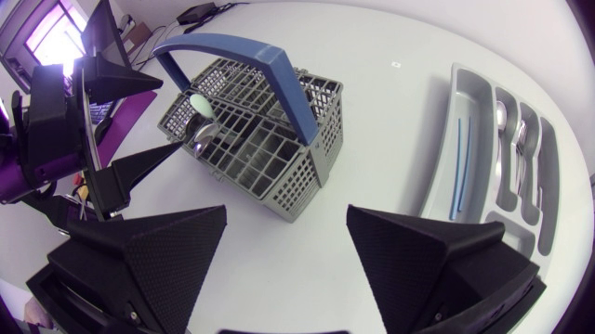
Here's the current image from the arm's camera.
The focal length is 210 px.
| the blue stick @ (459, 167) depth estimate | 9.3 in. |
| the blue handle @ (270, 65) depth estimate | 4.5 in. |
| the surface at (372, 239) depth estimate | 3.1 in. |
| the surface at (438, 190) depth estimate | 9.2 in. |
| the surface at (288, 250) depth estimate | 10.1 in. |
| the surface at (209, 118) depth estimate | 8.1 in. |
